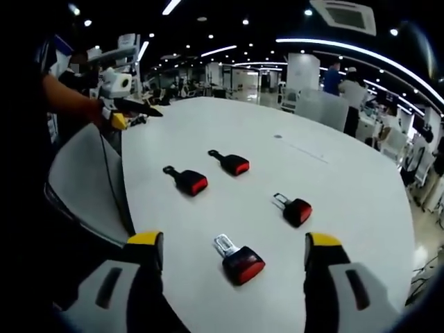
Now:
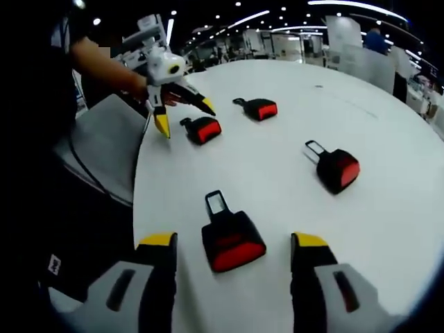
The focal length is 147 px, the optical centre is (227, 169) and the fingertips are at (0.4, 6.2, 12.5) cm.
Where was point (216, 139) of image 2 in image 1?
[204, 191]
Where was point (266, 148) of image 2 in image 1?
[245, 199]
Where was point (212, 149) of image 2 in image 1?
[202, 200]
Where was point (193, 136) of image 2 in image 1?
[185, 188]
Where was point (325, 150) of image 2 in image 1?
[287, 199]
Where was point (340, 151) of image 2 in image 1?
[299, 200]
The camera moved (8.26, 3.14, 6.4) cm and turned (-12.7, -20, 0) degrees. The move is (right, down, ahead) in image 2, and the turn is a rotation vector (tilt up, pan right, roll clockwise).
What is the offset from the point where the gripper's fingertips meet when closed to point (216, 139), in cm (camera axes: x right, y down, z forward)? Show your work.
In image 1: (204, 191)
Lens distortion: small
With the camera's turn undone = (204, 191) rotated by (12.7, 20, 0) degrees = (256, 158)
Disparity in x = 256 - 216 = 40 px
Pixels from centre = 256 - 227 = 29 px
Depth = (focal length * move right - pixels from centre * move ahead) / disparity = (147 * 8.26 - 29 * 6.4) / 40 = (1214.22 - 185.6) / 40 = 1028.62 / 40 = 25.7 cm
Right of the camera: about -2.1 cm
Down from the camera: about -5.4 cm
From the fingertips = (right, down, depth) - fingertips = (-2.1, -5.4, 25.7) - (0.4, 6.2, 12.5) = (-2.5, -11.6, 13.2) cm
Between the fingers? no
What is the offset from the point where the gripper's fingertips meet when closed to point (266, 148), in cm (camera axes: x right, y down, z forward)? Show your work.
In image 1: (245, 199)
Lens distortion: small
With the camera's turn undone = (245, 199) rotated by (12.7, 20, 0) degrees = (301, 167)
Disparity in x = 301 - 266 = 35 px
Pixels from centre = 301 - 227 = 74 px
Depth = (focal length * move right - pixels from centre * move ahead) / disparity = (147 * 8.26 - 74 * 6.4) / 35 = (1214.22 - 473.6) / 35 = 740.62 / 35 = 21.2 cm
Right of the camera: about 5.8 cm
Down from the camera: about -3.2 cm
From the fingertips = (right, down, depth) - fingertips = (5.8, -3.2, 21.2) - (0.4, 6.2, 12.5) = (5.4, -9.4, 8.7) cm
Between the fingers? no
